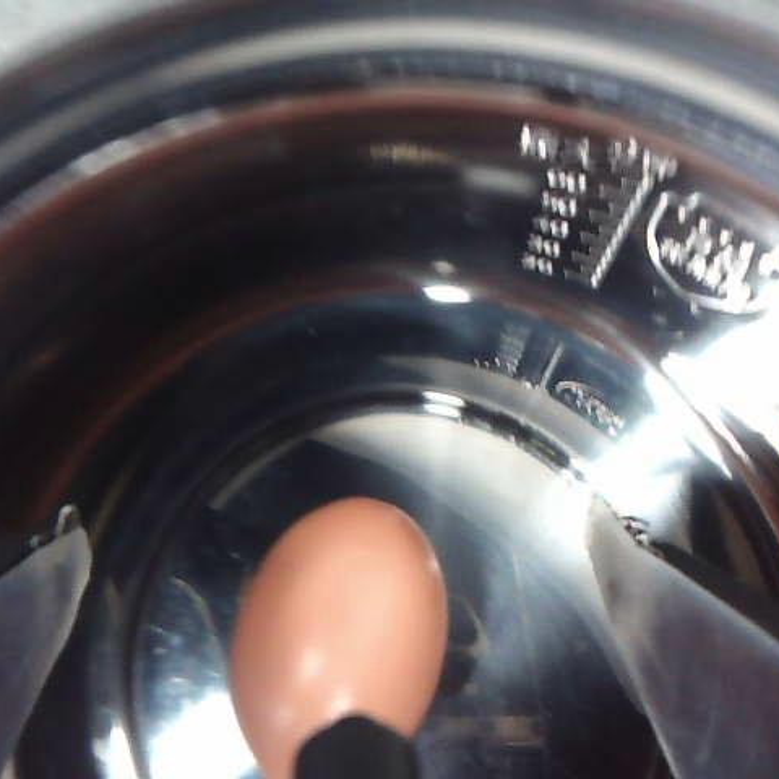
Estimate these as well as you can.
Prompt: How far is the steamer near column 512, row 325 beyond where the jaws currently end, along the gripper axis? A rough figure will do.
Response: Roughly 2 in ahead of the tips.

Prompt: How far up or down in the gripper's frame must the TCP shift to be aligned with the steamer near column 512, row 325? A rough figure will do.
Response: It's 1 in up.

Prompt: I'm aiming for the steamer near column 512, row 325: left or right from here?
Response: The answer is right.

